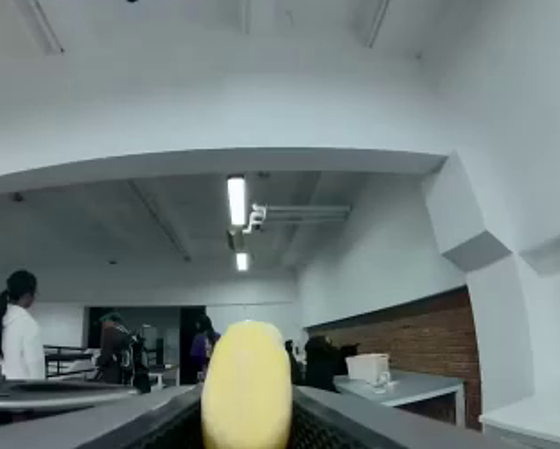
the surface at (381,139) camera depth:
148 centimetres.
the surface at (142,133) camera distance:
132 centimetres.
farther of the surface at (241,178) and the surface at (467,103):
The surface at (241,178).
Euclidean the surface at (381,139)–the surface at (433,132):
41 centimetres.
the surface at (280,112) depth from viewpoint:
147 centimetres.
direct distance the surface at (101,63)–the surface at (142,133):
84 centimetres.
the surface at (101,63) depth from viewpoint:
153 centimetres.
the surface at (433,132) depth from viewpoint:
158 centimetres.
